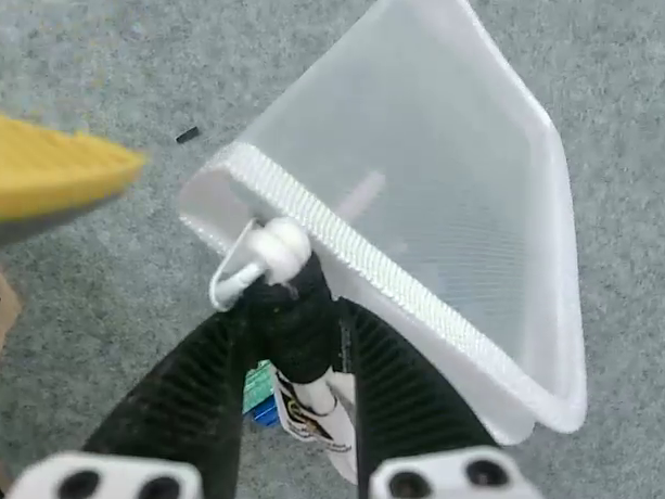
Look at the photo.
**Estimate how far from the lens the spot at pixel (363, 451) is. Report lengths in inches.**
around 3.3 in

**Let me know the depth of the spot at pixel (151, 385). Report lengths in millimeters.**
around 95 mm

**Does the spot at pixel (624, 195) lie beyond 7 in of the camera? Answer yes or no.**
yes

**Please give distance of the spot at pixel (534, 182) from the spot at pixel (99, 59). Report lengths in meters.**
around 0.245 m

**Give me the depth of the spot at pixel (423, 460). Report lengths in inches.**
around 3.1 in

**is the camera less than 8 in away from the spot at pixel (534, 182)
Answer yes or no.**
no

